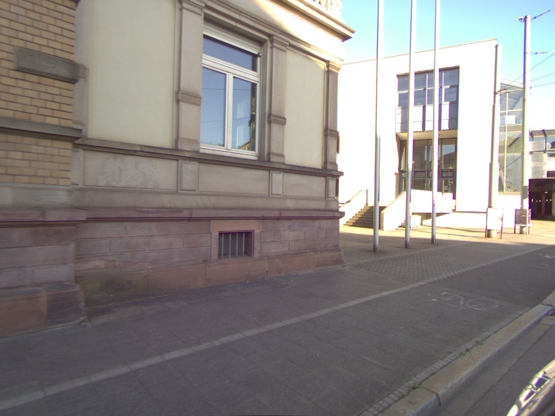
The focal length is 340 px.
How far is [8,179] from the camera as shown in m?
3.36

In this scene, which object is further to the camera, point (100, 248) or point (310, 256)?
point (310, 256)

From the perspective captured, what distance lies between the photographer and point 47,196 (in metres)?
3.57

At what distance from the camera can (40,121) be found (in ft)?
11.4

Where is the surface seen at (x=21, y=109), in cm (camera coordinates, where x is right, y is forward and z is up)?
(-261, 344, 97)

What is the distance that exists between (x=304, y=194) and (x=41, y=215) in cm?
466

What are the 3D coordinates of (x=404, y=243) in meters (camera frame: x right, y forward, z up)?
(4.42, 12.09, -1.17)

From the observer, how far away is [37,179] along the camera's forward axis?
11.6 ft

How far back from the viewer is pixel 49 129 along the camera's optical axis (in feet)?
11.5

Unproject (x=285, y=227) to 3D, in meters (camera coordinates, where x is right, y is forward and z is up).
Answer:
(0.15, 6.61, -0.36)

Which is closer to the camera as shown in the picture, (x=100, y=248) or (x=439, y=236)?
(x=100, y=248)

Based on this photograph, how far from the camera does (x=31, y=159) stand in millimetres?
3490

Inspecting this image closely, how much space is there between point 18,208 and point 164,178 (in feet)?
6.49

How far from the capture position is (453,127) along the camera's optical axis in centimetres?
2306

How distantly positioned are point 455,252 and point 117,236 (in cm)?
901

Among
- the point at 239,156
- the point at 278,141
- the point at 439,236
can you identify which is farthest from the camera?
the point at 439,236

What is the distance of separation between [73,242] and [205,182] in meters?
2.21

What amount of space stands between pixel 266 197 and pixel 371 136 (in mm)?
20285

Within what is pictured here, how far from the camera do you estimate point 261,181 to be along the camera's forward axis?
626 cm

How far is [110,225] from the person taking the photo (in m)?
4.47

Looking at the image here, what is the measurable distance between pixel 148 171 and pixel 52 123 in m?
1.46

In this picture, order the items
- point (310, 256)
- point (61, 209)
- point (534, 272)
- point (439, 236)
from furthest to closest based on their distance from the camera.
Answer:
point (439, 236), point (534, 272), point (310, 256), point (61, 209)

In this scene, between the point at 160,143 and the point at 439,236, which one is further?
the point at 439,236
